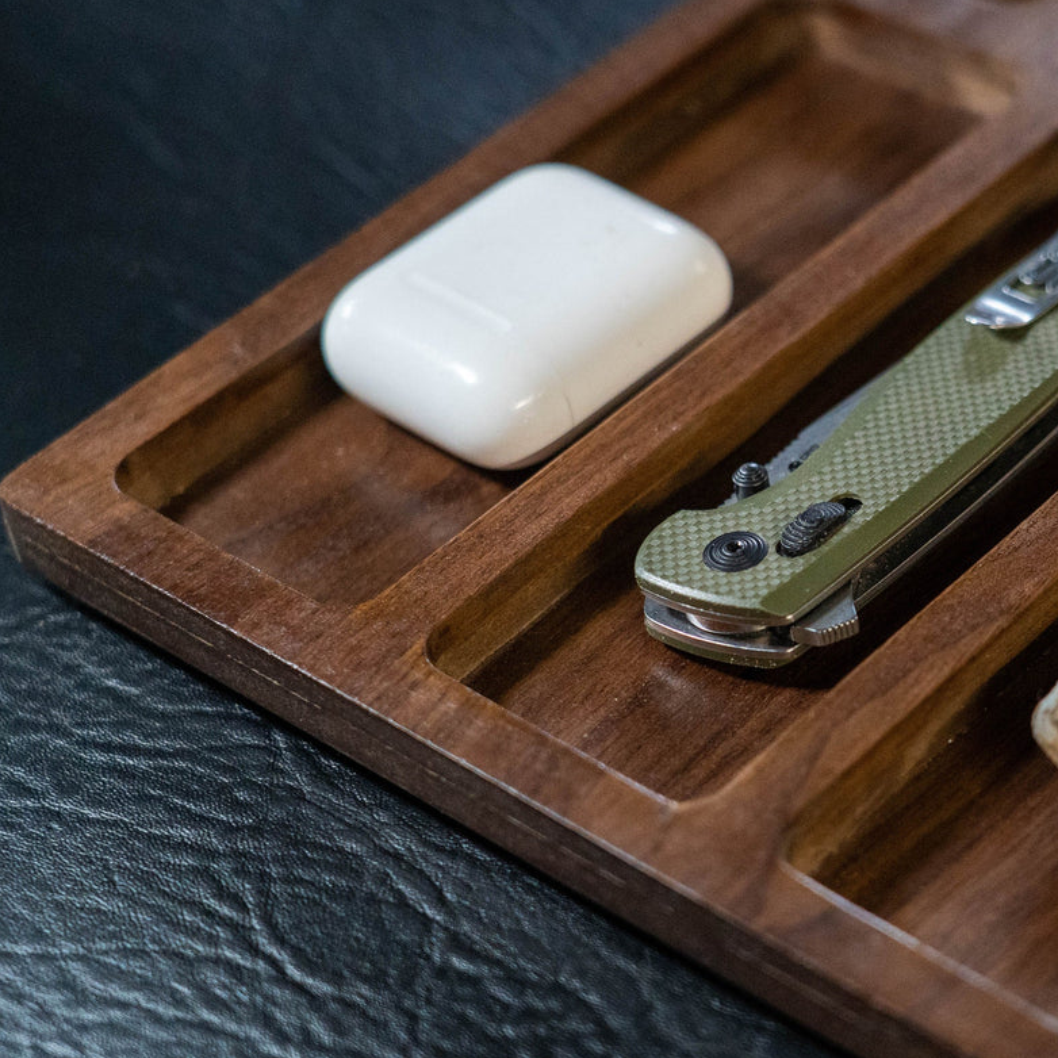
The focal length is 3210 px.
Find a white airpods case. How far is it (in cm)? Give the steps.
Pixel: (525, 313)
Endpoints: (337, 380), (716, 246)
Size in pixels = √((716 − 337)² + (380 − 246)²) = 402 px
Real size ≈ 5.3 cm
Distance from the camera = focal length × real size / size in pixels = 3210 × 5.3 / 402 = 42.3 cm
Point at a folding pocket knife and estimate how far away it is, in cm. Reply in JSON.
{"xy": [912, 444], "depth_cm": 40.8}
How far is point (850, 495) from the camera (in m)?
0.402
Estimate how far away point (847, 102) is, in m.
0.484
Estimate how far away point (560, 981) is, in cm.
38.5
